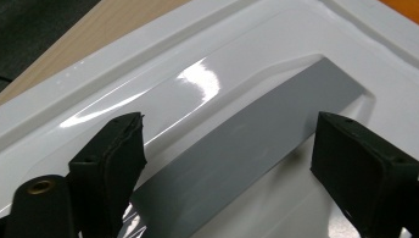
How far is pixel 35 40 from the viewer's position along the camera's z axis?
1.16 m

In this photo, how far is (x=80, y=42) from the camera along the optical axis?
31.1 cm

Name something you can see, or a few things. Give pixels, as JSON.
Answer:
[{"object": "flat matt grey strip handle", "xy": [240, 159]}]

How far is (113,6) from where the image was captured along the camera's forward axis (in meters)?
0.34

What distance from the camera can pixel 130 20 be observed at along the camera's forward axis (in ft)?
1.08

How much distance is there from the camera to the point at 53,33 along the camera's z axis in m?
1.18

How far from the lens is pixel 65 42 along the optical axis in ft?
1.02

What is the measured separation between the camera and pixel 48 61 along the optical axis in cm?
29.7
